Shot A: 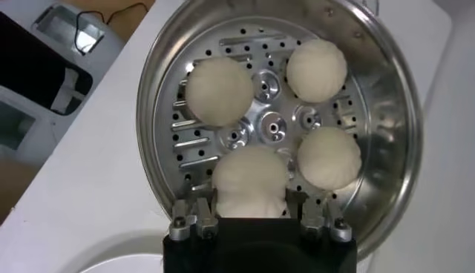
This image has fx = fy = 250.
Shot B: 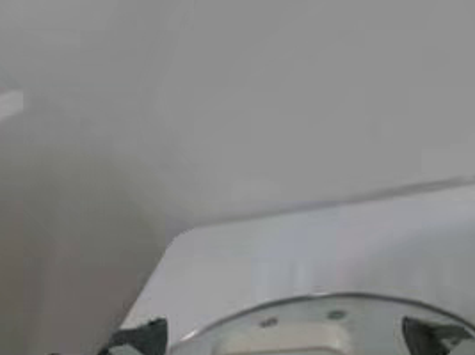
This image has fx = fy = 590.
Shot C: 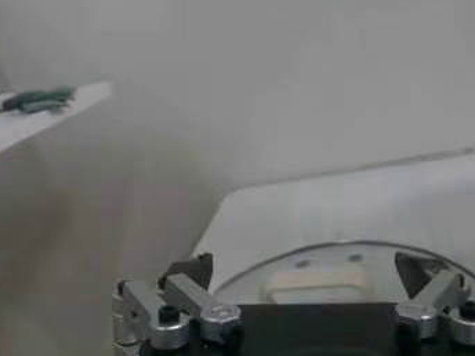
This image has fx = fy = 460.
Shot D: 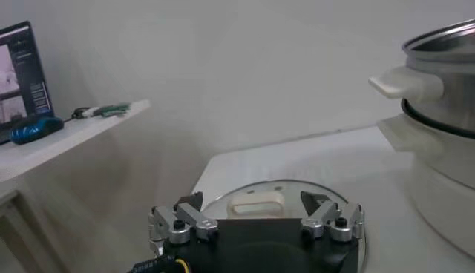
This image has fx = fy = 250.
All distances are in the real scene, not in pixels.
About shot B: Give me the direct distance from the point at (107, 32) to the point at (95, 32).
0.6 in
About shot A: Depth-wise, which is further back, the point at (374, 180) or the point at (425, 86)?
the point at (425, 86)
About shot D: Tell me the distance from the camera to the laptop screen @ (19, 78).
24.2 in
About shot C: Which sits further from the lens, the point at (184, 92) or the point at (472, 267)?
the point at (184, 92)
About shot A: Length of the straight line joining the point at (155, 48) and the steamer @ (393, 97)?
10.8 in
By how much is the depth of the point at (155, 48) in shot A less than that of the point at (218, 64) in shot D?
16.8 in
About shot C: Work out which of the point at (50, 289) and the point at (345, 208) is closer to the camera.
the point at (345, 208)
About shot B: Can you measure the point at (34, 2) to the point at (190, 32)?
7.2 in
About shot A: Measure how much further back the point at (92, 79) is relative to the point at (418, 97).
22.9 in
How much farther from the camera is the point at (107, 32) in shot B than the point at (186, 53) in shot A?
15.1 in
